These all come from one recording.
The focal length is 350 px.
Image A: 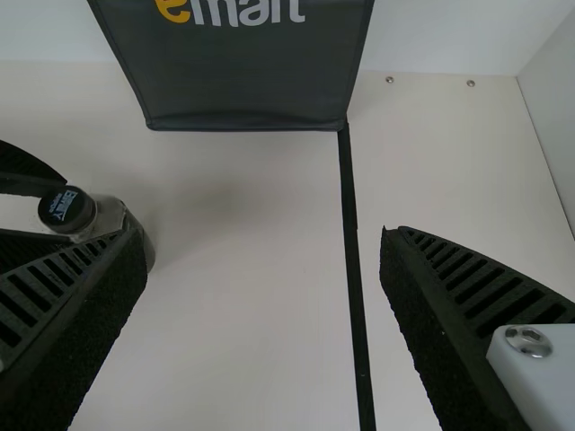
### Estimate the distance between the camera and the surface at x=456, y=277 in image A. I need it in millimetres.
From the look of it, the surface at x=456, y=277 in image A is 85 millimetres from the camera.

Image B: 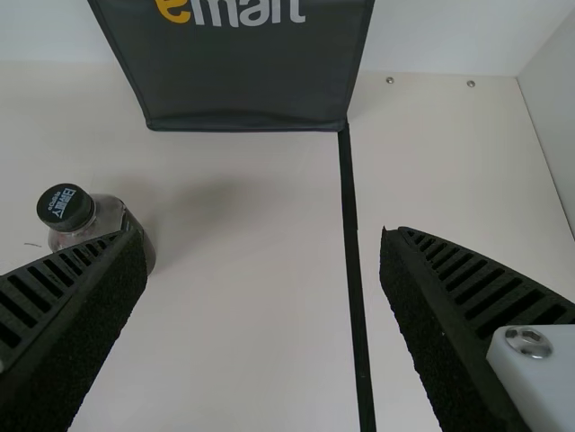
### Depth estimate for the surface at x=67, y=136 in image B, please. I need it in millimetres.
The surface at x=67, y=136 in image B appears at a camera distance of 518 millimetres.

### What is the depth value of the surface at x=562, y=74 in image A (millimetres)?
The distance from the camera to the surface at x=562, y=74 in image A is 509 millimetres.

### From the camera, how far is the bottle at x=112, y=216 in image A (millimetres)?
Relative to the camera, the bottle at x=112, y=216 in image A sits at a depth of 332 millimetres.

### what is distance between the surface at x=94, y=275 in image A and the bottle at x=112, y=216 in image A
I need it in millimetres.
Straight-line distance, the surface at x=94, y=275 in image A to the bottle at x=112, y=216 in image A: 272 millimetres.

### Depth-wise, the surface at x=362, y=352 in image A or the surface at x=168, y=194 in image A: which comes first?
Between the surface at x=362, y=352 in image A and the surface at x=168, y=194 in image A, the lens is nearest to the surface at x=362, y=352 in image A.

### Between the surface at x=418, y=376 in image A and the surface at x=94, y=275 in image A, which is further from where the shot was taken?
Of the surface at x=94, y=275 in image A and the surface at x=418, y=376 in image A, the one farther from the camera is the surface at x=418, y=376 in image A.

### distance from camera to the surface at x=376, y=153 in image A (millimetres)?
In camera coordinates, the surface at x=376, y=153 in image A has a depth of 525 millimetres.

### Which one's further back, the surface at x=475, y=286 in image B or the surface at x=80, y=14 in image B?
Of the two, the surface at x=475, y=286 in image B and the surface at x=80, y=14 in image B, the farther is the surface at x=80, y=14 in image B.

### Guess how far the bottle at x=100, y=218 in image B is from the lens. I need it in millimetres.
The bottle at x=100, y=218 in image B is at a depth of 319 millimetres.

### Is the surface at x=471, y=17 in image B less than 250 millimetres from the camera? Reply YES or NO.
NO.

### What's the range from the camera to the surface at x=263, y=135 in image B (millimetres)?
Seen from the camera, the surface at x=263, y=135 in image B lies at a depth of 531 millimetres.

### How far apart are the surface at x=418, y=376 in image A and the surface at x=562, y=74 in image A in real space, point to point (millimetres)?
From the surface at x=418, y=376 in image A to the surface at x=562, y=74 in image A it is 478 millimetres.

